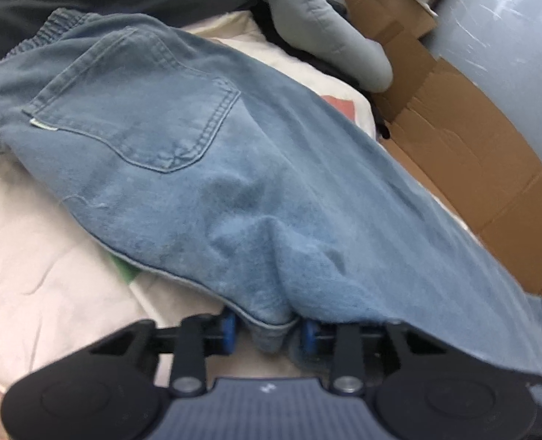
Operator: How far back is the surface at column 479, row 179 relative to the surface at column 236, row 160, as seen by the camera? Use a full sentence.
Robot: Measured from the camera, the surface at column 479, row 179 sits behind the surface at column 236, row 160 by 23cm.
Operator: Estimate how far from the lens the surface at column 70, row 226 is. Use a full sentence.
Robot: The depth of the surface at column 70, row 226 is 15cm.
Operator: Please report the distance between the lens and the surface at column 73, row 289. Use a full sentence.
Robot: Along the camera's viewing axis, the surface at column 73, row 289 is 13cm out.
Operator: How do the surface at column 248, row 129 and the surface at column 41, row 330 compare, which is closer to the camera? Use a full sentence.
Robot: Between the surface at column 248, row 129 and the surface at column 41, row 330, the one more in the foreground is the surface at column 41, row 330.
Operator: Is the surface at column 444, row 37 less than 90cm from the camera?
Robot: Yes
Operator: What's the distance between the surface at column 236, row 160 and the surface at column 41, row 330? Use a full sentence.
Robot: distance from the surface at column 236, row 160 to the surface at column 41, row 330 is roughly 18cm
